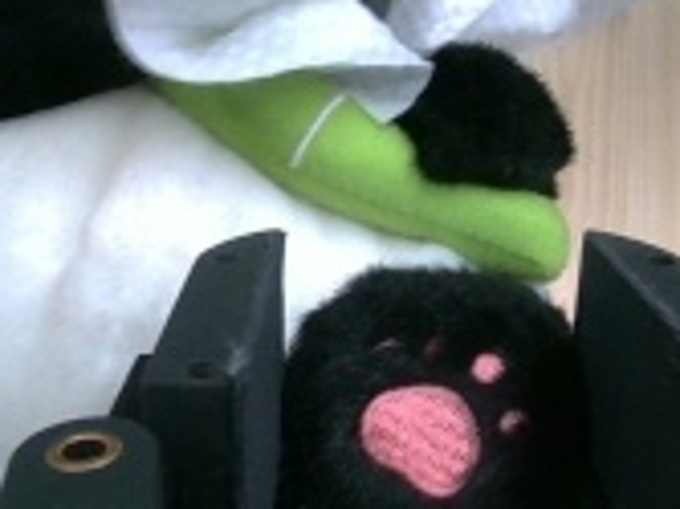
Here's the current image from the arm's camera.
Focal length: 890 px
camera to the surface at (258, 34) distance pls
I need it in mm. 127 millimeters.
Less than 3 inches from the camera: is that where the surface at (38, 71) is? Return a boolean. False
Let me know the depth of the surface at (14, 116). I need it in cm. 13.8 centimeters.
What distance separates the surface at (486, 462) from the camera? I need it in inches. 4.4 inches.
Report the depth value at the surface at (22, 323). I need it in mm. 121 millimeters.
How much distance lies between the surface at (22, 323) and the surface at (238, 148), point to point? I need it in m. 0.041 meters.
